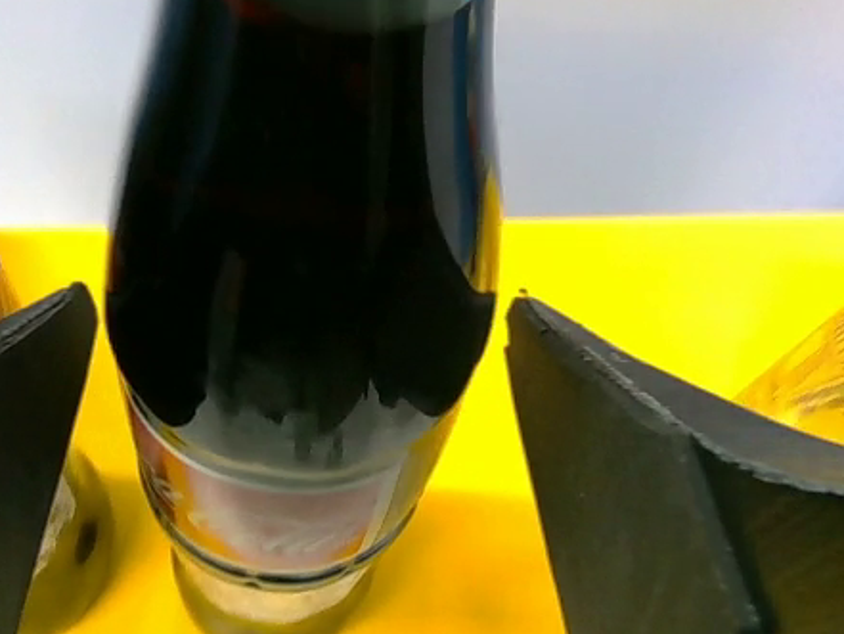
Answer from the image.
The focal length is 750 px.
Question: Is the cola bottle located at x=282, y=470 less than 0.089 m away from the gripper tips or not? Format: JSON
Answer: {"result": true}

